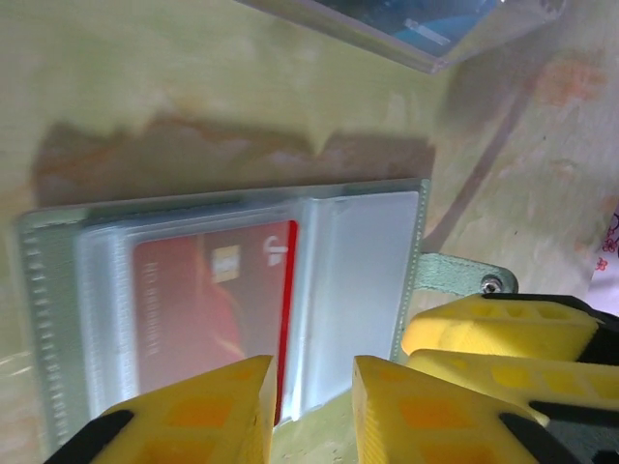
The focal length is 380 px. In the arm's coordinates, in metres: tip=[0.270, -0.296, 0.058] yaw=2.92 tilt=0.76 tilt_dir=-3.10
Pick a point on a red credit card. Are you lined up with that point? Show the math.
Red credit card: pixel (209, 299)
Where the gripper would land, going straight down: (240, 299)
Error right in the image ≈ -0.010 m
Error up in the image ≈ 0.004 m
Image right, in the arm's axes = (cos(yaw), sin(yaw)) = (cos(2.92), sin(2.92)) = (-0.976, 0.220)
Image up, in the arm's axes = (-sin(yaw), cos(yaw)) = (-0.220, -0.976)
Move = error right × image right + error up × image up = -0.010 × (-0.976, 0.220) + 0.004 × (-0.220, -0.976) = (0.009, -0.006) m
New position = tip + move = (0.270, -0.296) + (0.009, -0.006) = (0.279, -0.302) m
Length of the move = √(0.009² + (-0.006)²) = 0.011 m
Lined up (within 0.02 m)? 0.011 < 0.02, so yes
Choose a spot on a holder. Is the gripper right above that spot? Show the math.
Holder: pixel (421, 21)
Where the gripper would land, going straight down: (240, 299)
Error right in the image ≈ 0.071 m
Error up in the image ≈ 0.086 m
Image right, in the arm's axes = (cos(yaw), sin(yaw)) = (cos(2.92), sin(2.92)) = (-0.976, 0.220)
Image up, in the arm's axes = (-sin(yaw), cos(yaw)) = (-0.220, -0.976)
Move = error right × image right + error up × image up = 0.071 × (-0.976, 0.220) + 0.086 × (-0.220, -0.976) = (-0.088, -0.068) m
New position = tip + move = (0.270, -0.296) + (-0.088, -0.068) = (0.182, -0.364) m
Length of the move = √((-0.088)² + (-0.068)²) = 0.111 m
Lined up (within 0.02 m)? 0.111 ≥ 0.02, so no
